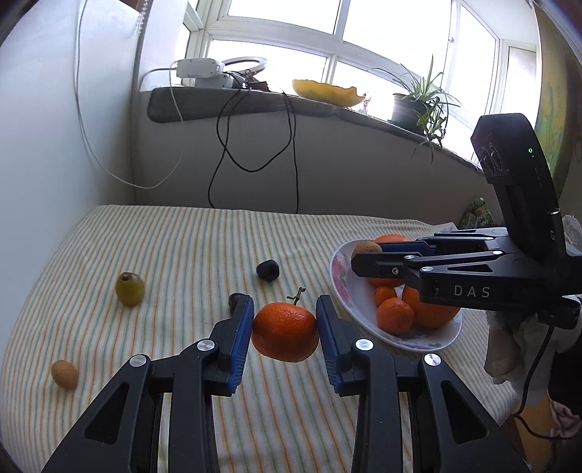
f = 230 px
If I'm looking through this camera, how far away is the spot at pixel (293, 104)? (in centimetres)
46 cm
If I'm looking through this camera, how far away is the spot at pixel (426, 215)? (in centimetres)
74 cm
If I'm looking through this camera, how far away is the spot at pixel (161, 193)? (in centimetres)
49 cm
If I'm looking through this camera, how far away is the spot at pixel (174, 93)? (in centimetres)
38 cm
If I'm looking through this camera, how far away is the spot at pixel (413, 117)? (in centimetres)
53 cm
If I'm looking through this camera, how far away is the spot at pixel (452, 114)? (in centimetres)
134 cm
